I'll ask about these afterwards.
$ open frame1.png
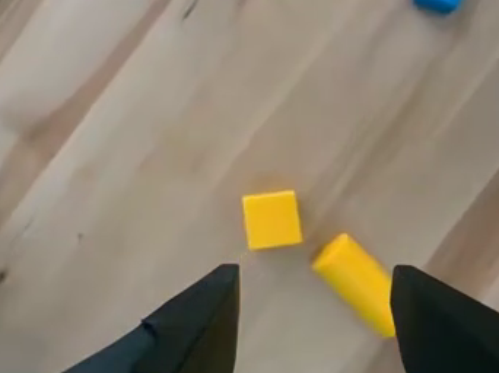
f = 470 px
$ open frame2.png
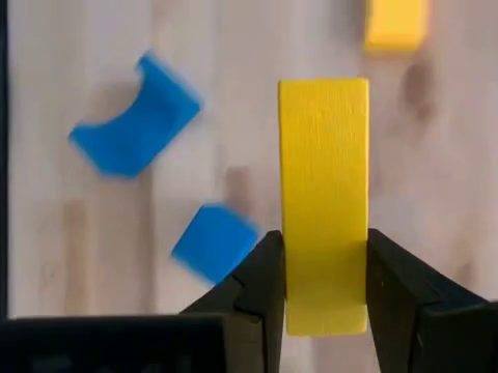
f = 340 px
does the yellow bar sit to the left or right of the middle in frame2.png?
right
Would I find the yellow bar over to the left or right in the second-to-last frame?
right
